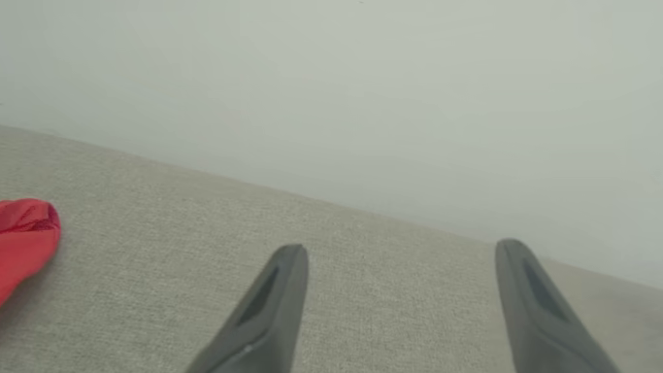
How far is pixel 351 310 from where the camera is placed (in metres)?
0.33

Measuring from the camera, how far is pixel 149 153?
0.66m

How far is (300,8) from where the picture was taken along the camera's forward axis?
22.60 inches

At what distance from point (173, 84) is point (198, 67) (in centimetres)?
3.8

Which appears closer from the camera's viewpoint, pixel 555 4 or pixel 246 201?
pixel 246 201

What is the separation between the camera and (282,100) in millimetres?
621

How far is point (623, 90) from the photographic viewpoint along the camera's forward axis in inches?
23.05

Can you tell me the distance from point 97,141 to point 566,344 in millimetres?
680

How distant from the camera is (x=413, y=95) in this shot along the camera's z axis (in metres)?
0.61

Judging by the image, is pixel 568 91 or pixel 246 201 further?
pixel 568 91

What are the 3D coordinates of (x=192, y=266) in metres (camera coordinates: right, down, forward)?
(-0.092, 0.054, 0.337)

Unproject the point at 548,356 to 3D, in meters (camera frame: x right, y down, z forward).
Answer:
(0.034, 0.027, 0.069)

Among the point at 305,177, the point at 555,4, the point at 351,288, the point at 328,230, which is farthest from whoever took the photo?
the point at 305,177

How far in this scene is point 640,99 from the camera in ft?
1.93

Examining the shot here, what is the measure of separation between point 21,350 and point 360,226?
267 mm

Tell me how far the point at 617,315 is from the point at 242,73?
499 mm

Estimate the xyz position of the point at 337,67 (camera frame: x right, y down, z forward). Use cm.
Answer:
(0.8, -14.4, 59.9)

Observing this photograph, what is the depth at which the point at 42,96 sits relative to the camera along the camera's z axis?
641 millimetres

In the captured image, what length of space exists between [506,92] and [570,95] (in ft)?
0.29

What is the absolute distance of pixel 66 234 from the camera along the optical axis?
339mm

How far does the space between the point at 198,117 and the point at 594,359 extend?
617 millimetres

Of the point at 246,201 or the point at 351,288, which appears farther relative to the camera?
the point at 246,201

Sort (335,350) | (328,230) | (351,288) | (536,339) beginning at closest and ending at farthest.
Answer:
(536,339) < (335,350) < (351,288) < (328,230)
